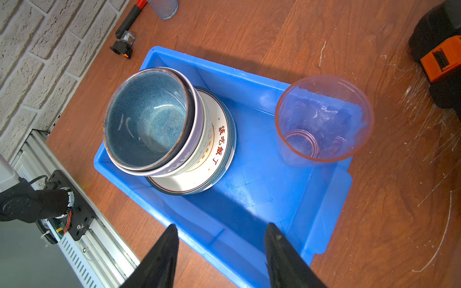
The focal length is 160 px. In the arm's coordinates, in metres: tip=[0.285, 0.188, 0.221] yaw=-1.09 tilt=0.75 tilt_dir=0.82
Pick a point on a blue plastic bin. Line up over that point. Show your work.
Blue plastic bin: at (249, 199)
Where the gripper would land: (254, 197)
Offset right in the picture ≈ -0.010 m
Offset up in the picture ≈ -0.004 m
Picture right, in the arm's axes = (cos(yaw), sin(yaw)) = (cos(-1.09), sin(-1.09)) = (0.462, -0.887)
Picture up, in the arm's axes = (-sin(yaw), cos(yaw)) = (0.887, 0.462)
Move = offset right × picture right + offset up × picture up = -0.010 × (0.462, -0.887) + (-0.004) × (0.887, 0.462) = (-0.008, 0.007) m
New position = tip + move = (0.285, 0.188) + (-0.008, 0.007) = (0.277, 0.195) m
Length of the move = √((-0.008)² + 0.007²) = 0.011 m
Lined up already (within 0.02 m)? 0.011 < 0.02, so yes
